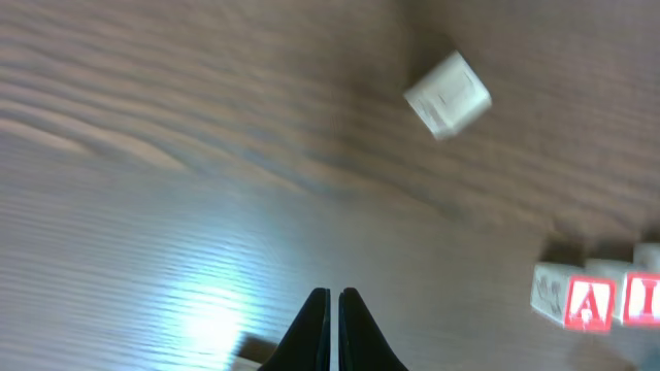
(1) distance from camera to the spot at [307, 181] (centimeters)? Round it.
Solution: Approximately 21 cm
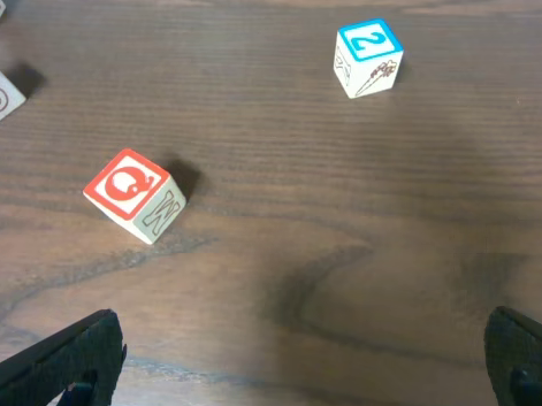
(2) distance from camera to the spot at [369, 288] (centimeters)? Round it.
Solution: Approximately 18 cm
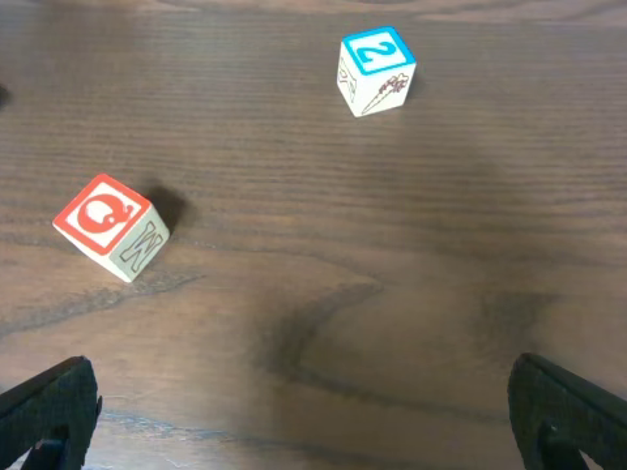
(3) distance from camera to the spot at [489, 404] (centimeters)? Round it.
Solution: Approximately 17 cm
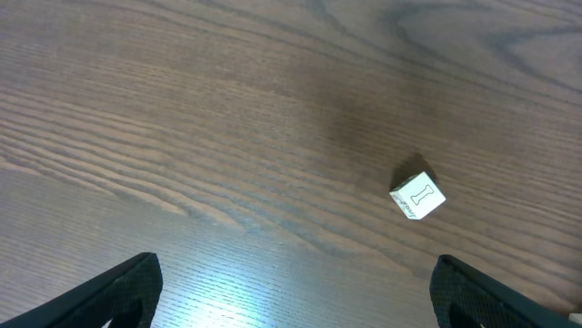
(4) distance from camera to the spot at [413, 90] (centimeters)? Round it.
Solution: Approximately 30 cm
